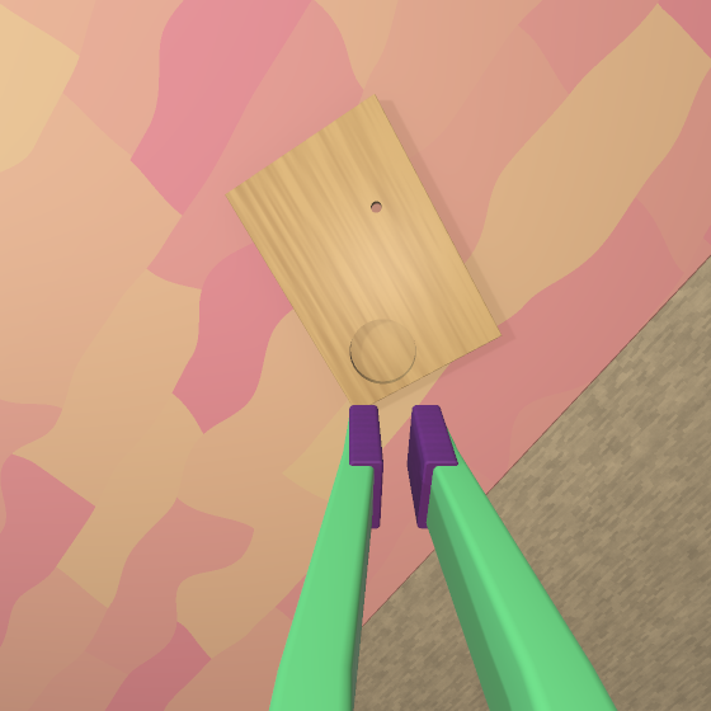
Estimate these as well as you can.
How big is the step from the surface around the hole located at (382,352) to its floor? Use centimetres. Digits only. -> 0.7
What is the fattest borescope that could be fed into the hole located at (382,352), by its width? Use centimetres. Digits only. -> 4.7
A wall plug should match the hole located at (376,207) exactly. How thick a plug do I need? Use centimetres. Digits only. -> 0.7
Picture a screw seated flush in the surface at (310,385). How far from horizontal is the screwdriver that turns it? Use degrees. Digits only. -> 90
